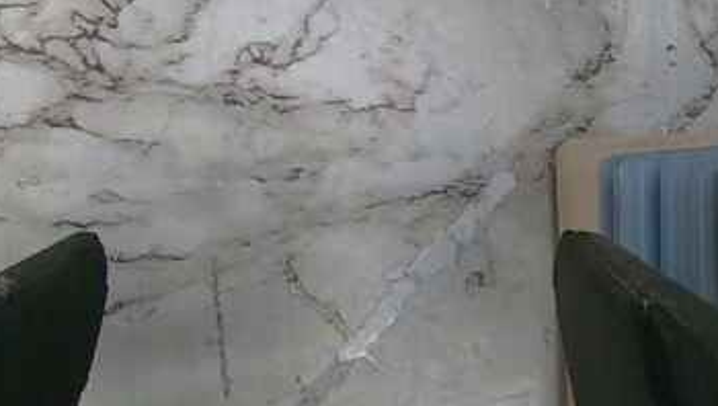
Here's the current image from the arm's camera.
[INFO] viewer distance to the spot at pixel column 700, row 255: 9.1 in
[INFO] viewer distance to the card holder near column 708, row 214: 9.1 in
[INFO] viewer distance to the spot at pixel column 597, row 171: 9.0 in
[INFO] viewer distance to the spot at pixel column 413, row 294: 8.7 in
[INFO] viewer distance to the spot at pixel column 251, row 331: 8.3 in
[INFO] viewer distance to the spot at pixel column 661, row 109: 9.4 in
